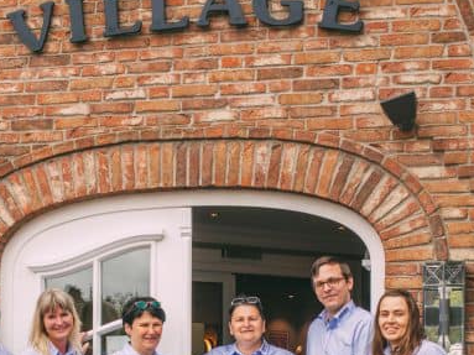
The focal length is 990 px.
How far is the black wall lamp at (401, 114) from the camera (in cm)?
506.2
